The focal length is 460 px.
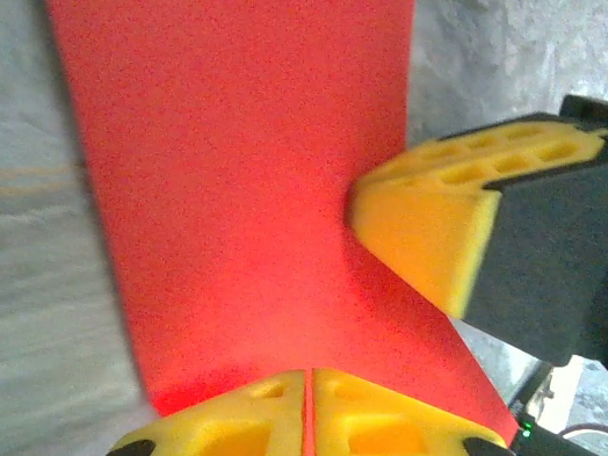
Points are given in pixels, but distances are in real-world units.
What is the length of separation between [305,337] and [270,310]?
2.0 cm

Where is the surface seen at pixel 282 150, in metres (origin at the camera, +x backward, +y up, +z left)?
(-0.107, 0.018, 0.005)

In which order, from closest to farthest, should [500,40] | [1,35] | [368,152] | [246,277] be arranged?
[1,35], [246,277], [368,152], [500,40]

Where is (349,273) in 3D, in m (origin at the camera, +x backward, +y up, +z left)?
(-0.142, -0.014, -0.014)

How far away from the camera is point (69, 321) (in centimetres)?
8.1

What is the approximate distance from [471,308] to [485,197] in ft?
0.096

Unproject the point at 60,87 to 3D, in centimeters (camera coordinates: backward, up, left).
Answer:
(-6.9, 2.2, 3.8)

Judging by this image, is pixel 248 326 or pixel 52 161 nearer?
pixel 52 161

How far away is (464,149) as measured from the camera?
129mm

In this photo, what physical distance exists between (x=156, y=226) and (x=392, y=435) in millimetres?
56

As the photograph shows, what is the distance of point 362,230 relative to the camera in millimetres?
128

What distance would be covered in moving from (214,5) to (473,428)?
84 mm

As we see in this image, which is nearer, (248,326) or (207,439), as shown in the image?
(207,439)

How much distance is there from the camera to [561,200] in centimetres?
10.1

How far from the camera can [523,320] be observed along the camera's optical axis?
0.115m

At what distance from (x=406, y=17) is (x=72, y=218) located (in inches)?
4.05

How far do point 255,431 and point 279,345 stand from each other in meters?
0.055

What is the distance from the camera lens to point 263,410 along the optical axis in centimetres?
7.2

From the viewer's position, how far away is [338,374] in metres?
0.086

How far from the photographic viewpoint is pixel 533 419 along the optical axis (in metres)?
0.366

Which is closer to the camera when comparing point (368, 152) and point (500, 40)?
point (368, 152)

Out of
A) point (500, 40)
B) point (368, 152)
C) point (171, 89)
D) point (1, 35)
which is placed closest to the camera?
point (1, 35)

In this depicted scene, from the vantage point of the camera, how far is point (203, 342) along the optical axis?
0.344 ft
